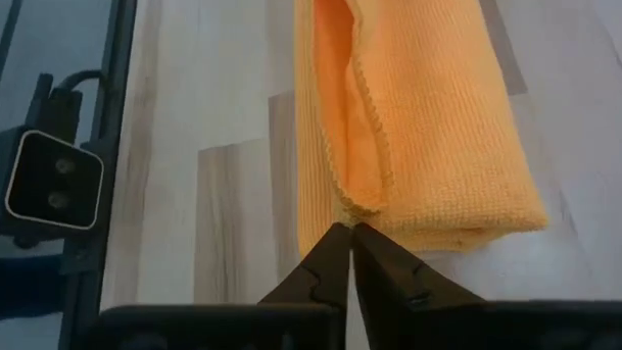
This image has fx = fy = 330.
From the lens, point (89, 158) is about 18.1 centimeters away.
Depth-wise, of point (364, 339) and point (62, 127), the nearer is point (364, 339).
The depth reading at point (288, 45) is 20.3 centimeters.
